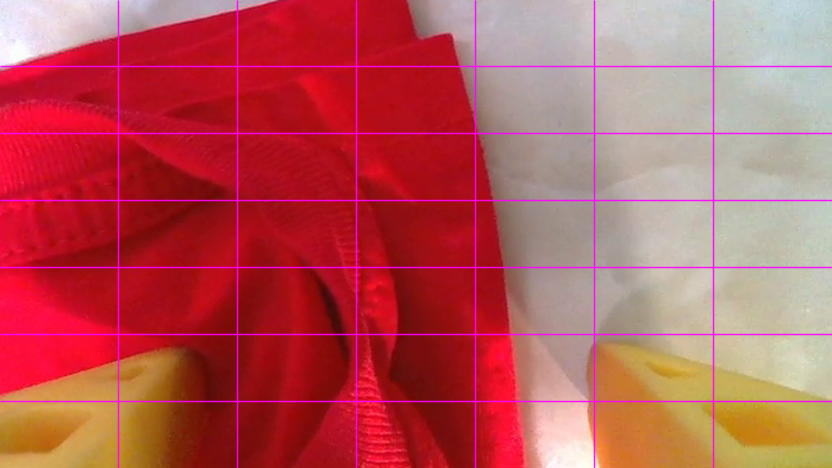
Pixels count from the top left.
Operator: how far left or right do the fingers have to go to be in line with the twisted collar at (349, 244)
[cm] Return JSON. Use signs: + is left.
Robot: {"left_cm": 0.7}
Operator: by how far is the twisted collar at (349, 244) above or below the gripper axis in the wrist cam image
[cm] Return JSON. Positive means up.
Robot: {"up_cm": 2.5}
